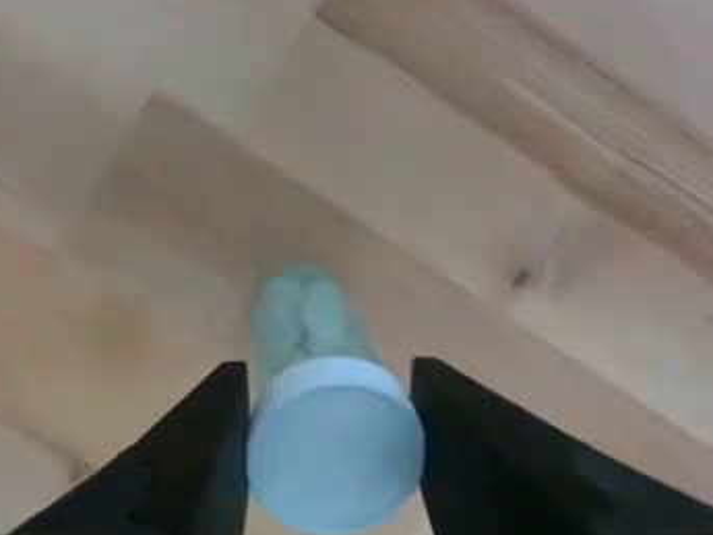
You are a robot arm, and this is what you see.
Query: How much further away from here is point 552,133 than the white cap at 335,447? Report lengths in centimeters.
Result: 5.8 cm.
Query: Where along the depth axis is point 608,345, counting from the camera? Report lengths in centimeters.
Result: 17.2 cm.
Query: Find the depth of point 633,391. Report lengths in centimeters.
Result: 17.7 cm.
Query: Estimate the camera's range to point 220,226. Report lengths in centimeters.
Result: 15.4 cm.
Query: Between the white cap at 335,447 and point 220,226, how far is it? Report lengths in centimeters.
Result: 7.3 cm.
Query: Straight-line distance, point 373,139 to point 426,290? Report lengths in centimeters.
Result: 3.8 cm.
Query: Say whether point 426,290 is located less than 8 cm from the camera that shot this. Answer yes or no.
Result: No.
Query: Checking: how far is point 11,422 from my camera right now? Report lengths in centimeters.
Result: 16.3 cm.
